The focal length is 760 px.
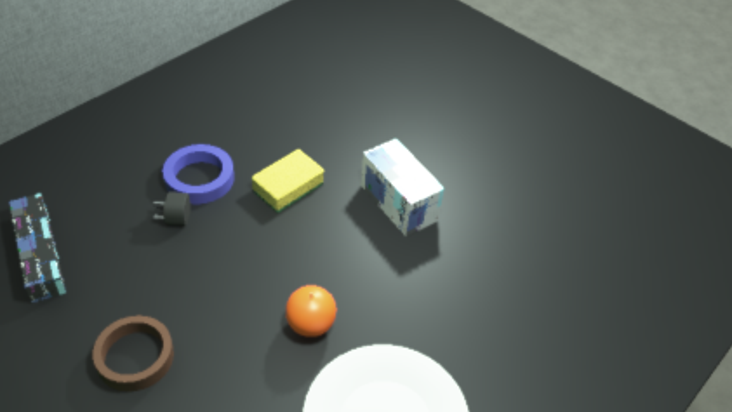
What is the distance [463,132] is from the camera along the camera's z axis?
131.2 centimetres

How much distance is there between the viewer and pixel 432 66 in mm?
1431

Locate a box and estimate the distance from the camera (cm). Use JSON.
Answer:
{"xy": [37, 249], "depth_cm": 104.5}

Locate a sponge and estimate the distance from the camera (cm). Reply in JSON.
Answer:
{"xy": [287, 181], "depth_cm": 116.4}

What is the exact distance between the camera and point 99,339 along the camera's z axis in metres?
0.972

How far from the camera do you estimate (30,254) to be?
103.9 cm

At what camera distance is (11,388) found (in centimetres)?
94.7

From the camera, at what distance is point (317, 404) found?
94.1 cm

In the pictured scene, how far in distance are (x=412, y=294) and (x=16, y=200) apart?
585 millimetres

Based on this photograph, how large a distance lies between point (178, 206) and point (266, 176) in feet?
0.468

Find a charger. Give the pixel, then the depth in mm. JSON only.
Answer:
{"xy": [174, 209], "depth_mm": 1105}

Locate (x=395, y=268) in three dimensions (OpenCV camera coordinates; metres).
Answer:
(0.042, 0.090, 1.107)

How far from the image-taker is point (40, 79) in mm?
1213

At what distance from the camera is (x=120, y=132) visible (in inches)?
49.63

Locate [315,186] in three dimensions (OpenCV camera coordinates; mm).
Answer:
(-80, -30, 1198)

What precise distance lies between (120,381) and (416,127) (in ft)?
2.105
